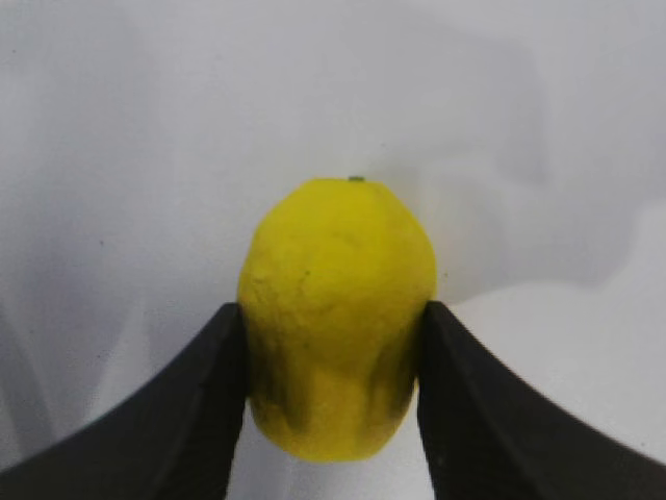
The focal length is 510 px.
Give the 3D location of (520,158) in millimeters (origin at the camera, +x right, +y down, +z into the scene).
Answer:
(48, -19, 132)

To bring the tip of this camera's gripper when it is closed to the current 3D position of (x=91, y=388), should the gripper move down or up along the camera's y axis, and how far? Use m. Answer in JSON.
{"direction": "down", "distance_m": 0.028}

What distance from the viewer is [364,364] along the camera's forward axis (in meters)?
0.110

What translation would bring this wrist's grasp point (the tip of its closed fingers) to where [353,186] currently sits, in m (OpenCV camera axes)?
(0.006, -0.036, 0.002)

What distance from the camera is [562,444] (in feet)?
0.218

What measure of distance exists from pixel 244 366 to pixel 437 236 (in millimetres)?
63

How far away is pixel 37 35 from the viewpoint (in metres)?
0.170

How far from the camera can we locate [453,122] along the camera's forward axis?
136 millimetres

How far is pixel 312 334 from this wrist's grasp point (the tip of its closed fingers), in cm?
1.4

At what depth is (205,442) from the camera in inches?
3.14

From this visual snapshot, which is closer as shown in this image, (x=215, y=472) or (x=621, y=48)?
(x=215, y=472)

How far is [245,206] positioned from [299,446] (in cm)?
7.0

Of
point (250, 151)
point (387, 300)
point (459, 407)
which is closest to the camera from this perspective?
point (459, 407)

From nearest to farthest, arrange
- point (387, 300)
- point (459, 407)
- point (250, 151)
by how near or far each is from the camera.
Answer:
point (459, 407) → point (387, 300) → point (250, 151)

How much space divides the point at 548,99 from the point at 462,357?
75mm

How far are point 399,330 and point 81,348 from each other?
121 millimetres

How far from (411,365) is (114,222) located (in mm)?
108

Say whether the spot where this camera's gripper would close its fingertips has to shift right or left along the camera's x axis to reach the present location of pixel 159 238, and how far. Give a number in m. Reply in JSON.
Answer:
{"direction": "left", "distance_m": 0.055}

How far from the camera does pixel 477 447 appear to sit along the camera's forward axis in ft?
0.244

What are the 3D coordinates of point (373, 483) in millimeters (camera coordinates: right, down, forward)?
(11, 74, 151)

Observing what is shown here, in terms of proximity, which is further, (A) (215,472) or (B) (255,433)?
(B) (255,433)

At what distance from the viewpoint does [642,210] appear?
0.126 metres

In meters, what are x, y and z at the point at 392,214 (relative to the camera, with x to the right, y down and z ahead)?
(0.014, -0.004, 0.120)

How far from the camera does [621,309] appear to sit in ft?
0.423

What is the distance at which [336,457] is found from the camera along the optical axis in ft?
0.390

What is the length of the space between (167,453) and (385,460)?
10.0 cm

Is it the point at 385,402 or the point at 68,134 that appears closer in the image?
the point at 385,402
